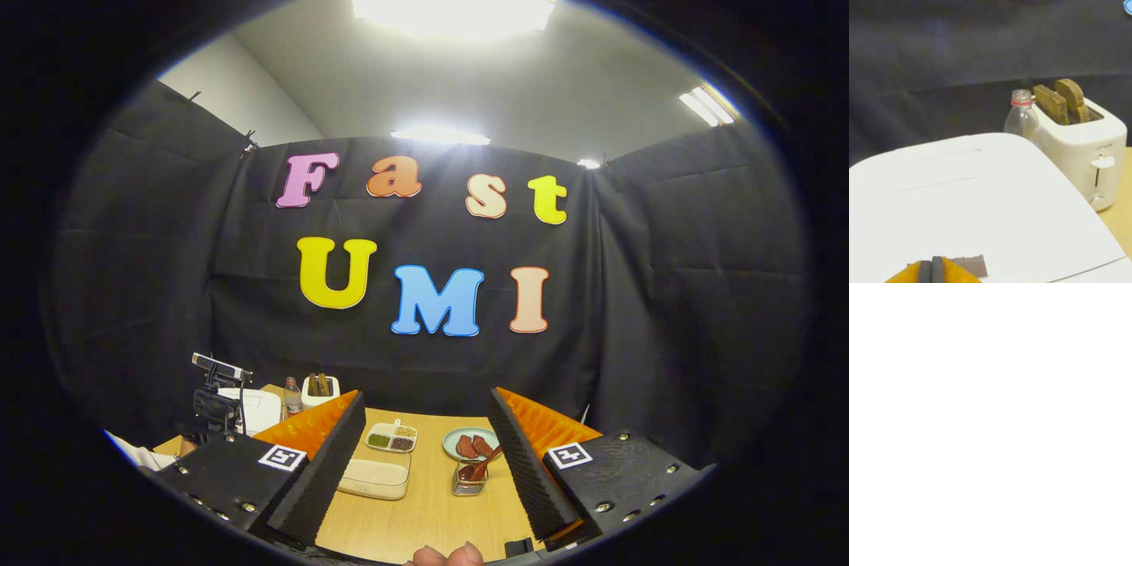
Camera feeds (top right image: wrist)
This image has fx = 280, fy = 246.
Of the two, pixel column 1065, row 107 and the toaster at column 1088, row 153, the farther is pixel column 1065, row 107.
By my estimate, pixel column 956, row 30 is 27 inches from the camera.
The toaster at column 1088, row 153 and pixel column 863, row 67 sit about 27 inches from each other.
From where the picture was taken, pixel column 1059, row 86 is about 20 inches away.
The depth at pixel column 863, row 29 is 27 inches.
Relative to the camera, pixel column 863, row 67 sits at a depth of 29 inches.
